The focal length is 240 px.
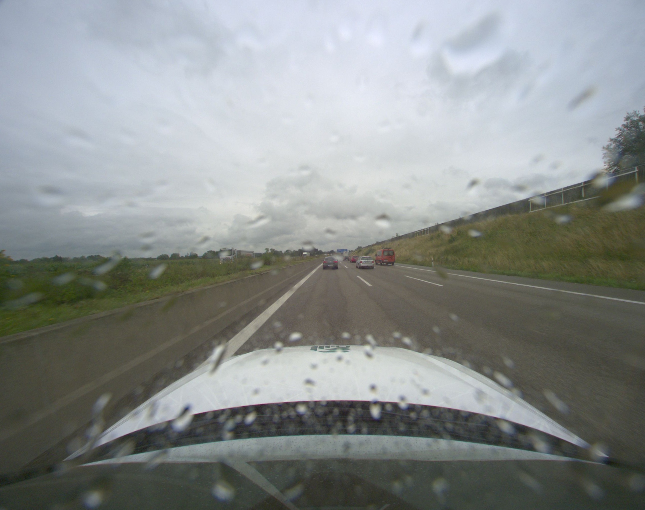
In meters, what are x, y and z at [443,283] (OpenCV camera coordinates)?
(6.18, 1.57, 12.82)

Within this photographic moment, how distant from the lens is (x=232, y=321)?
558 cm

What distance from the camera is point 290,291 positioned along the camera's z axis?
34.0 feet

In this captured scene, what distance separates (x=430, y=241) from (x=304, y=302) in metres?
48.2

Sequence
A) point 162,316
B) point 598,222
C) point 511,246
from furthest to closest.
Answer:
1. point 511,246
2. point 598,222
3. point 162,316

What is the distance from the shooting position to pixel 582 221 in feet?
65.9

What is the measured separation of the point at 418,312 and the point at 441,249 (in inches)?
1550

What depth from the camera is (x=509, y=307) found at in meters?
6.92

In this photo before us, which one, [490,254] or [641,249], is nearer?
[641,249]

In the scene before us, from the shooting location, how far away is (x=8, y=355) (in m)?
1.82

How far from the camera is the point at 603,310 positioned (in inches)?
249

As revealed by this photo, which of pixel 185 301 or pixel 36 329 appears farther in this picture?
pixel 185 301

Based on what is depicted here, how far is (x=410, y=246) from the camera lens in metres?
62.3

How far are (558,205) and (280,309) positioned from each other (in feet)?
111

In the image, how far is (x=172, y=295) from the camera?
3.90m

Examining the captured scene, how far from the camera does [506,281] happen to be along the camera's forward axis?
1326 centimetres

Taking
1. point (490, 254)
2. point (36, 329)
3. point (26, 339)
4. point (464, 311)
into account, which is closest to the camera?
point (26, 339)

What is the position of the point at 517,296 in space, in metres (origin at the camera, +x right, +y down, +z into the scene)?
(6.80, 1.50, 8.59)

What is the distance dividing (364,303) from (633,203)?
23720mm

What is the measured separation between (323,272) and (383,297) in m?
14.2

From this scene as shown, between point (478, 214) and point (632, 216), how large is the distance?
25.8 meters

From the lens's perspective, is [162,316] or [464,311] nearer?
[162,316]

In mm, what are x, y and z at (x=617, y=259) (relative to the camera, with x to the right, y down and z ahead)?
(17342, 348, 14398)
